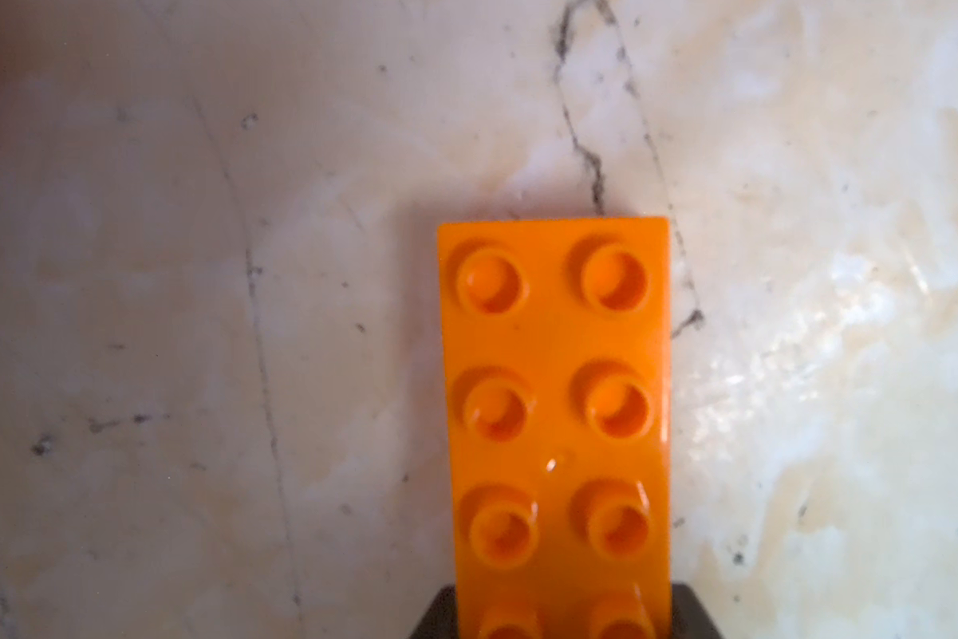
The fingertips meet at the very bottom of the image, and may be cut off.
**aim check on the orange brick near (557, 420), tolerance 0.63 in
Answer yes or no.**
No

